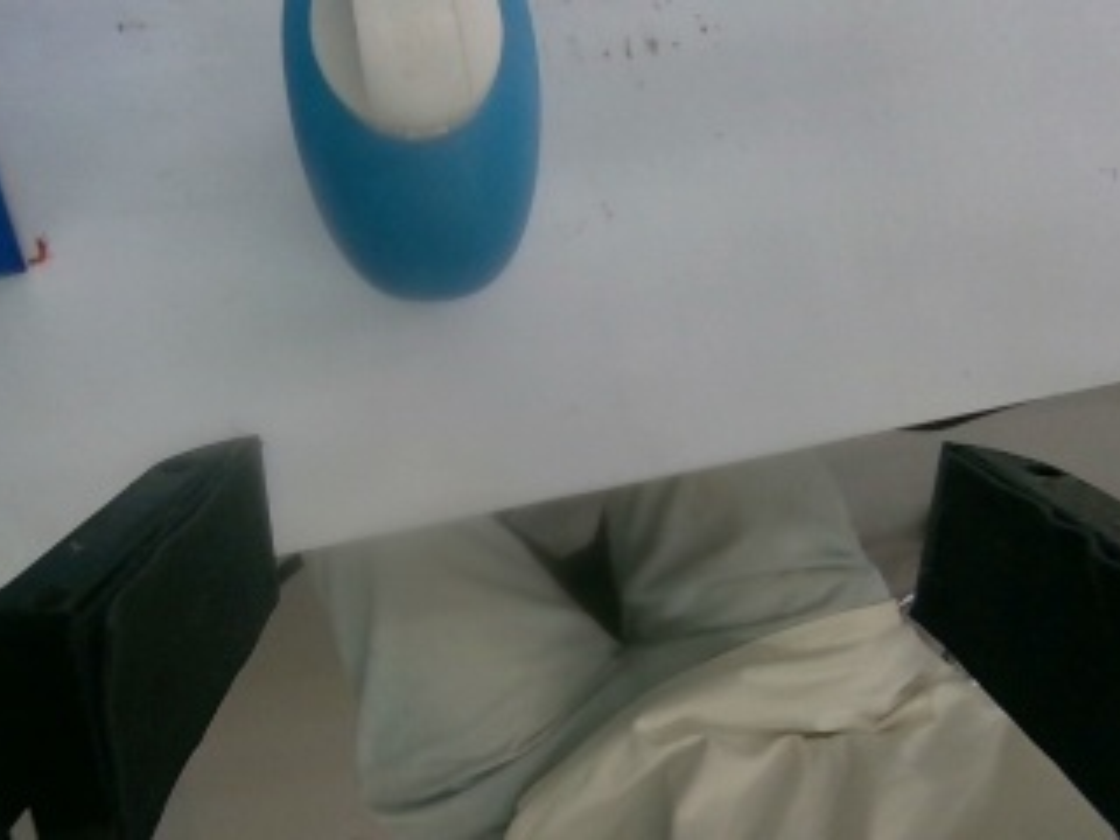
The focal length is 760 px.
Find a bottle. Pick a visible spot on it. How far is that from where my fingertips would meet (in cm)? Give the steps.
Where the fingertips would meet: at (583, 471), depth ≈ 11.4 cm
Bottle: at (414, 148), depth ≈ 13.8 cm
Ahead = object depth - fingertip depth = 13.8 - 11.4 = 2.4 cm
Right of the fingertips ≈ -2.8 cm
Down from the fingertips ≈ -5.7 cm
Distance = √(ahead² + right² + down²) = √(2.4² + (-2.8)² + (-5.7)²) = 6.8 cm
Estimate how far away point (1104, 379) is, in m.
0.36
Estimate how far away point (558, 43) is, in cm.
30.5
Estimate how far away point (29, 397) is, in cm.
31.5
